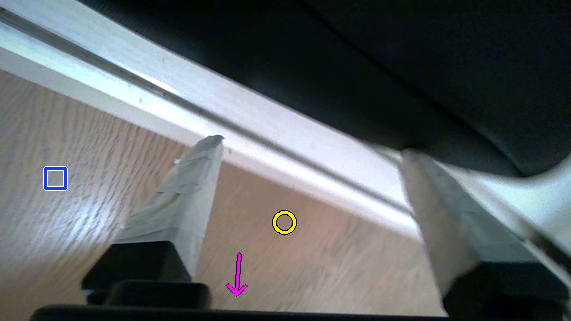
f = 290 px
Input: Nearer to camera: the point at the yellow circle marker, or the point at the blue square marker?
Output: The point at the blue square marker is nearer.
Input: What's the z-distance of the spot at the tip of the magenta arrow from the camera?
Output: The camera is 47.6 cm from the spot at the tip of the magenta arrow.
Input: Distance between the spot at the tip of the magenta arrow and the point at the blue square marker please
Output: ~31.9 cm
